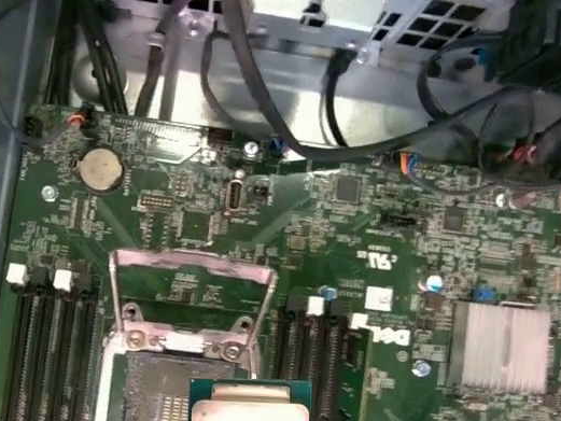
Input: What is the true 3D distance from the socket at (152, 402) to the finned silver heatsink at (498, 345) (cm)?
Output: roughly 17.3 cm
